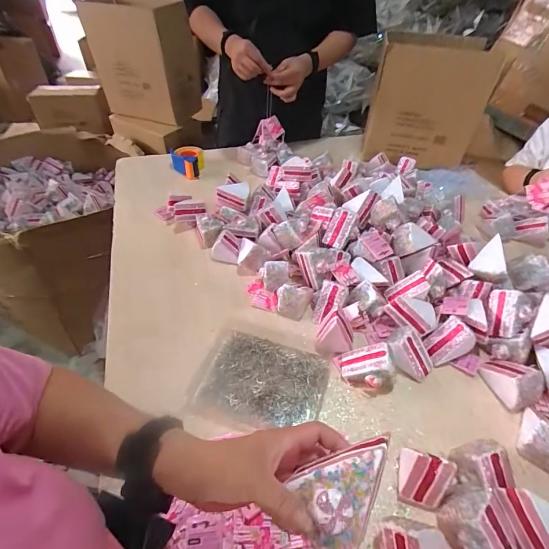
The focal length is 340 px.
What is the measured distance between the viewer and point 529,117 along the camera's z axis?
2.024m

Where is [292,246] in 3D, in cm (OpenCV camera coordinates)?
(4.4, -6.8, 81.6)

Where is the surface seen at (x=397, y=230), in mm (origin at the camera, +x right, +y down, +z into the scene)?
(284, -101, 775)

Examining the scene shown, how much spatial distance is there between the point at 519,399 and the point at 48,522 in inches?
25.67

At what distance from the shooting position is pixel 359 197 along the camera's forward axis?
828 millimetres

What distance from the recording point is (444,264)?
0.756 m

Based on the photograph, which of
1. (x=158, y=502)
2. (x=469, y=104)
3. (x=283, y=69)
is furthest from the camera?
(x=469, y=104)

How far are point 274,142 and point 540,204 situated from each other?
81.1 cm

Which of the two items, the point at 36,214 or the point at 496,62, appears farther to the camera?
the point at 36,214

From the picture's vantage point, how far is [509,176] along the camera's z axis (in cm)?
120.6

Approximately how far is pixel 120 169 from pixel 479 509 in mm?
1291

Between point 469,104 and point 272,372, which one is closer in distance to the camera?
point 272,372

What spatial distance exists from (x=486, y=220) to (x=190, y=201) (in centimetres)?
82.8

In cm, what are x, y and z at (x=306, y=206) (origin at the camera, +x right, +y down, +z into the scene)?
(8.4, -17.7, 87.3)

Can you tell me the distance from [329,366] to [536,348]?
379mm

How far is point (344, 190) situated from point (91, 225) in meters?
0.812

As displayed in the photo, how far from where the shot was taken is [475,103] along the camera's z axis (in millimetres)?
1199

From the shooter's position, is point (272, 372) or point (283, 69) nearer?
point (272, 372)

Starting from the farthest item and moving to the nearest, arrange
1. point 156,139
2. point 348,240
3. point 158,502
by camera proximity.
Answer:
1. point 156,139
2. point 348,240
3. point 158,502

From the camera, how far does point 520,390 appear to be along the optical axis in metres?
0.550

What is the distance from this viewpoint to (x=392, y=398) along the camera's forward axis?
58.6 cm

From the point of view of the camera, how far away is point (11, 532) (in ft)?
0.643

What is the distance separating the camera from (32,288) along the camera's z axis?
1189mm
